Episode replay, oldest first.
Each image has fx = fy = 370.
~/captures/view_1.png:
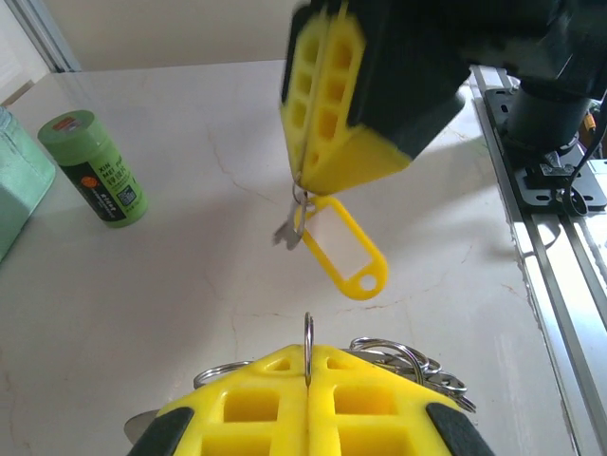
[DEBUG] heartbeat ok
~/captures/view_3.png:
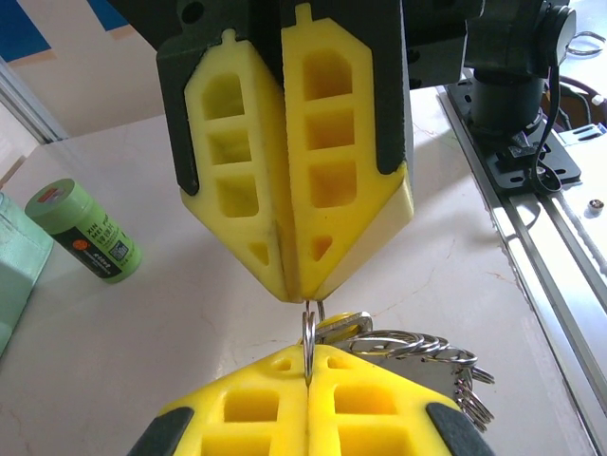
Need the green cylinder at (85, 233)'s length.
0.117m

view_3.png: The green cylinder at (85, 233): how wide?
0.050m

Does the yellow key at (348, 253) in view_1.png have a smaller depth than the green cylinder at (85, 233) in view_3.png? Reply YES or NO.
YES

